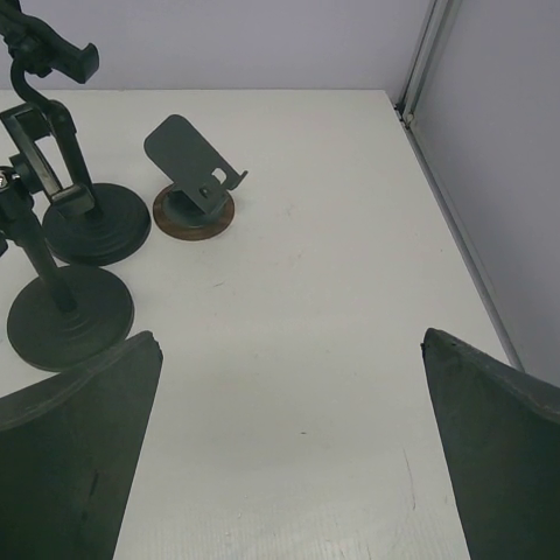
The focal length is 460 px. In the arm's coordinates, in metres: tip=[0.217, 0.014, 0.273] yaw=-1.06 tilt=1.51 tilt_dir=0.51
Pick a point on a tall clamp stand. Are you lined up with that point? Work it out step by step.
Tall clamp stand: at (96, 228)
Where the gripper would land, going straight down: (261, 501)
Gap right in the image ≈ -0.189 m
Gap up in the image ≈ 0.260 m
Image right, in the arm's axes = (cos(yaw), sin(yaw)) = (cos(-1.06), sin(-1.06)) = (0.489, -0.872)
Image up, in the arm's axes = (-sin(yaw), cos(yaw)) = (0.872, 0.489)
Move = gap right × image right + gap up × image up = -0.189 × (0.489, -0.872) + 0.260 × (0.872, 0.489) = (0.134, 0.292) m
New position = tip + move = (0.217, 0.014) + (0.134, 0.292) = (0.351, 0.306) m
Length of the move = √(0.134² + 0.292²) = 0.321 m
Lined up (within 0.02 m)? 0.321 ≥ 0.02, so no
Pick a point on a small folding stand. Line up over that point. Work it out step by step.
Small folding stand: at (195, 175)
Where the gripper would land, going straight down: (261, 501)
Gap right in the image ≈ -0.085 m
Gap up in the image ≈ 0.293 m
Image right, in the arm's axes = (cos(yaw), sin(yaw)) = (cos(-1.06), sin(-1.06)) = (0.489, -0.872)
Image up, in the arm's axes = (-sin(yaw), cos(yaw)) = (0.872, 0.489)
Move = gap right × image right + gap up × image up = -0.085 × (0.489, -0.872) + 0.293 × (0.872, 0.489) = (0.214, 0.217) m
New position = tip + move = (0.217, 0.014) + (0.214, 0.217) = (0.431, 0.231) m
Length of the move = √(0.214² + 0.217²) = 0.305 m
Lined up already (within 0.02 m)? 0.305 ≥ 0.02, so no
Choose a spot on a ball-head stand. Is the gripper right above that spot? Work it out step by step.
Ball-head stand: at (70, 315)
Where the gripper would land, going straight down: (261, 501)
Gap right in the image ≈ -0.184 m
Gap up in the image ≈ 0.149 m
Image right, in the arm's axes = (cos(yaw), sin(yaw)) = (cos(-1.06), sin(-1.06)) = (0.489, -0.872)
Image up, in the arm's axes = (-sin(yaw), cos(yaw)) = (0.872, 0.489)
Move = gap right × image right + gap up × image up = -0.184 × (0.489, -0.872) + 0.149 × (0.872, 0.489) = (0.040, 0.233) m
New position = tip + move = (0.217, 0.014) + (0.040, 0.233) = (0.257, 0.247) m
Length of the move = √(0.040² + 0.233²) = 0.236 m
Lined up (within 0.02 m)? 0.236 ≥ 0.02, so no
